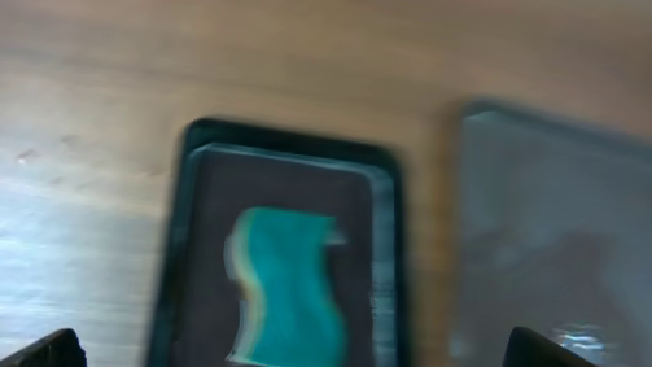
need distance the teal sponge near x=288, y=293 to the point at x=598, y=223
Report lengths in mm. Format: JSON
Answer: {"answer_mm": 334}
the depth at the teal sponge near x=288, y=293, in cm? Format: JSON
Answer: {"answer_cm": 29.8}
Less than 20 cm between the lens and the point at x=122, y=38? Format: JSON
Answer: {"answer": false}
